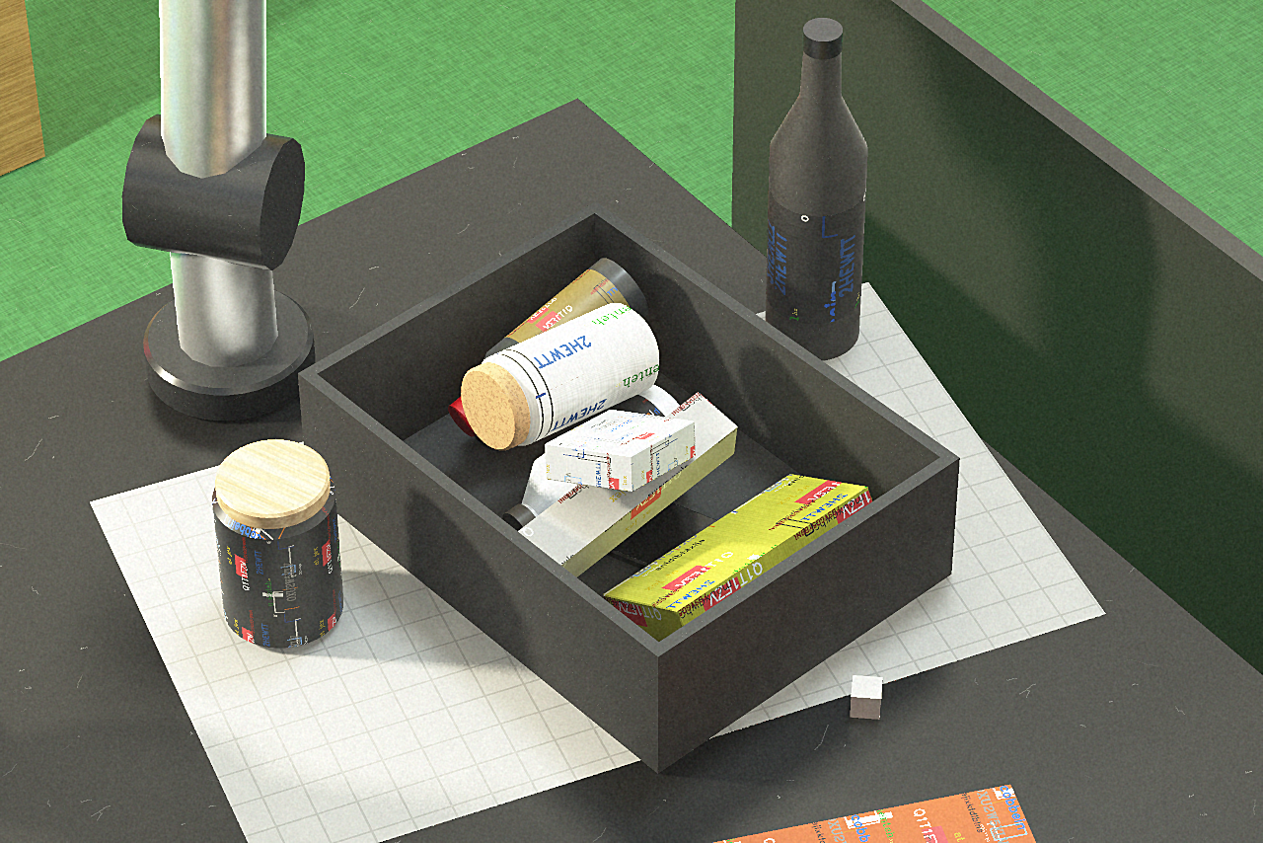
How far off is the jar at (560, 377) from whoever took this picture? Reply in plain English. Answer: Relative to the camera, the jar at (560, 377) sits at a depth of 9.6 feet.
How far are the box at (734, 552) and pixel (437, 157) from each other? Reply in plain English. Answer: The box at (734, 552) and pixel (437, 157) are 5.1 feet apart.
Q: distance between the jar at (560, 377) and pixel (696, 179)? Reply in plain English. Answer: Going straight from the jar at (560, 377) to pixel (696, 179) covers 4.8 feet.
